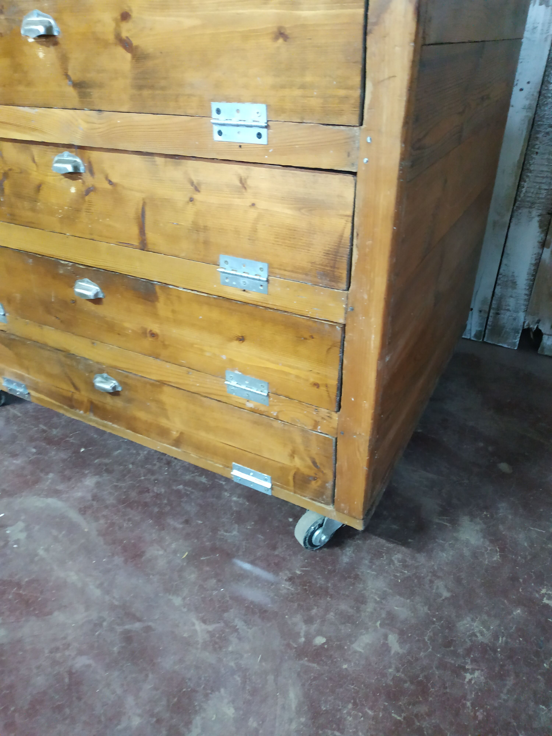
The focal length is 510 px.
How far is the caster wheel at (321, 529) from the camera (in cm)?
90.5
